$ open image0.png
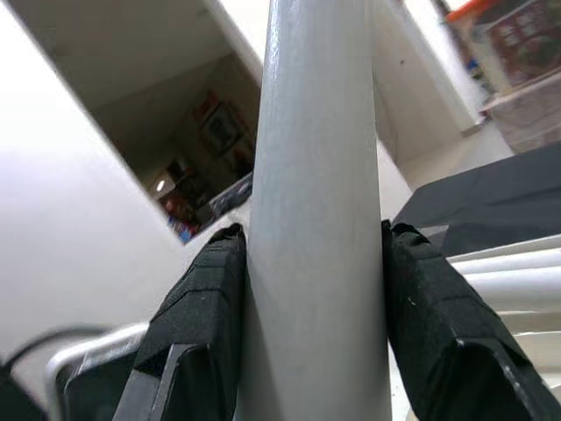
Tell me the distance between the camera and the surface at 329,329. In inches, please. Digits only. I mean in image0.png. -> 2.8
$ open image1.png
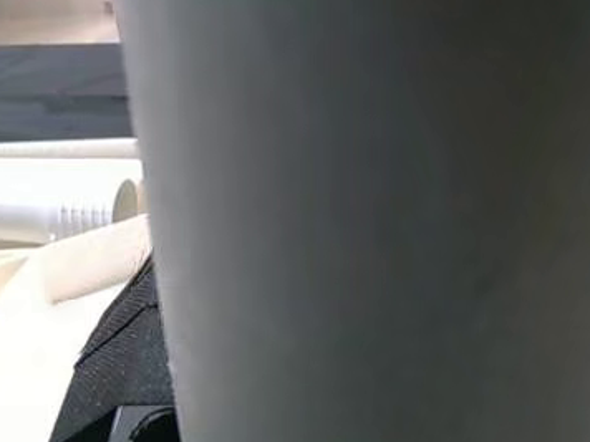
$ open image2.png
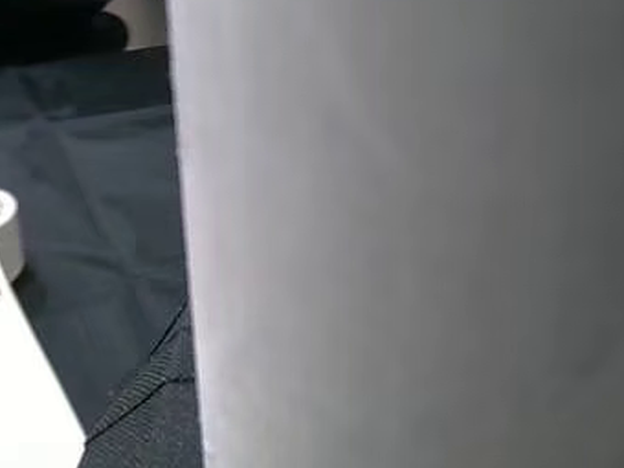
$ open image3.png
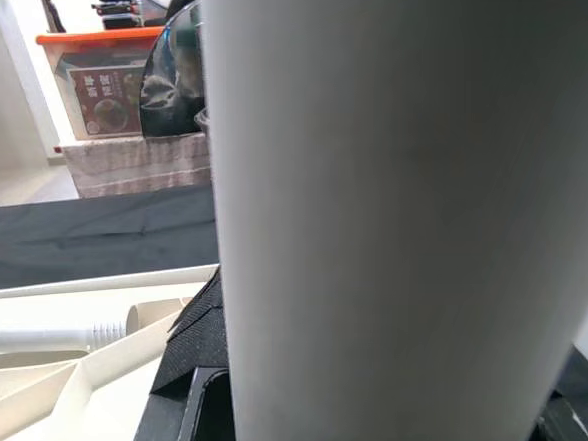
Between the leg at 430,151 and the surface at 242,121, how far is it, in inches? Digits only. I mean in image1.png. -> 0.5
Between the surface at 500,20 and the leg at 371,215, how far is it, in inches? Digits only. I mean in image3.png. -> 0.8
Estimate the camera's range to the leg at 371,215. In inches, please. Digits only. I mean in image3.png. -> 1.6
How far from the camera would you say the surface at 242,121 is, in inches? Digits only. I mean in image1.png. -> 1.7
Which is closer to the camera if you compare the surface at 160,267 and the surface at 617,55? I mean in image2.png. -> surface at 617,55
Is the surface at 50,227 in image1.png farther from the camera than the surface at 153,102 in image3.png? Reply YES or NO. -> NO
